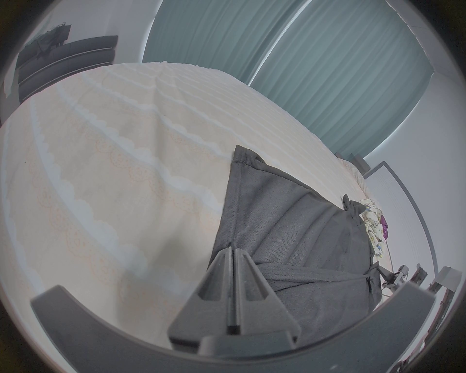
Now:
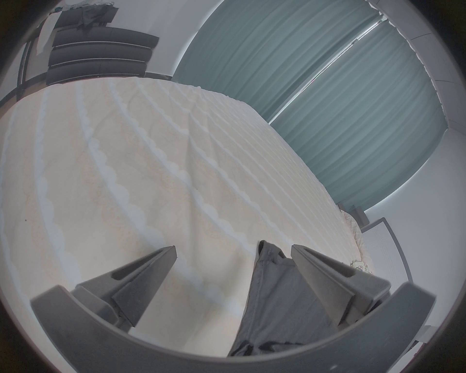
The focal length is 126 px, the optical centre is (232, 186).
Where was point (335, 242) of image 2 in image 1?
[335, 179]
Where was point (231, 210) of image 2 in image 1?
[201, 129]
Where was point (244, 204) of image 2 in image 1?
[216, 127]
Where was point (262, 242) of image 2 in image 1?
[237, 150]
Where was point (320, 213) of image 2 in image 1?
[313, 152]
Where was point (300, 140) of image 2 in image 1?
[283, 95]
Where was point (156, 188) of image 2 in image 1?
[129, 118]
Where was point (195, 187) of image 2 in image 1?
[164, 115]
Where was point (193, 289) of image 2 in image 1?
[159, 179]
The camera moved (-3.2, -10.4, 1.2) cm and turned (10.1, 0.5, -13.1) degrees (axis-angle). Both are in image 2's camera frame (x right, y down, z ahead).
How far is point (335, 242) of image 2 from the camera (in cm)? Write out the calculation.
Same point in image 1: (335, 179)
Lens distortion: too large to triangulate
Depth by eye ≈ 44.2 cm
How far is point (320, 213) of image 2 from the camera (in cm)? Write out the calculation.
Same point in image 1: (313, 152)
Lens distortion: too large to triangulate
Depth by eye ≈ 49.7 cm
